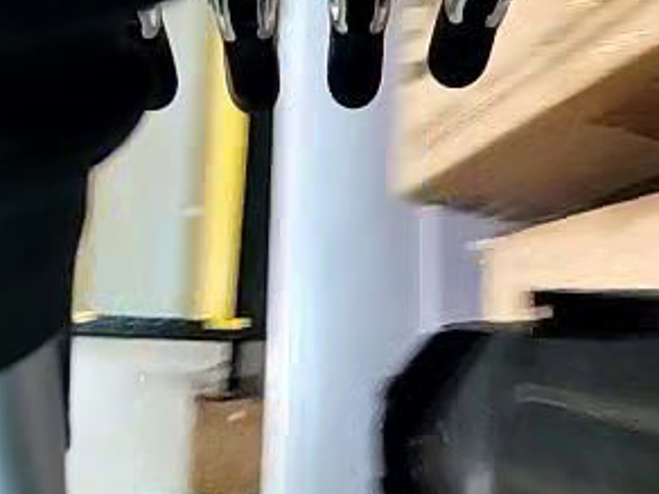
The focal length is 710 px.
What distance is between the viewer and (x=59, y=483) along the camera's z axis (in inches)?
3.84

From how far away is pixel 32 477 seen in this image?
0.293 ft

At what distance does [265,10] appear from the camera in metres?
0.147

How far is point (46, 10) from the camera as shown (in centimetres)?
5.4

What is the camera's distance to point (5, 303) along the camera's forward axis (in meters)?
0.069

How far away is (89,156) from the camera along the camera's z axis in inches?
2.59

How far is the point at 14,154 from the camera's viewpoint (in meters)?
0.059
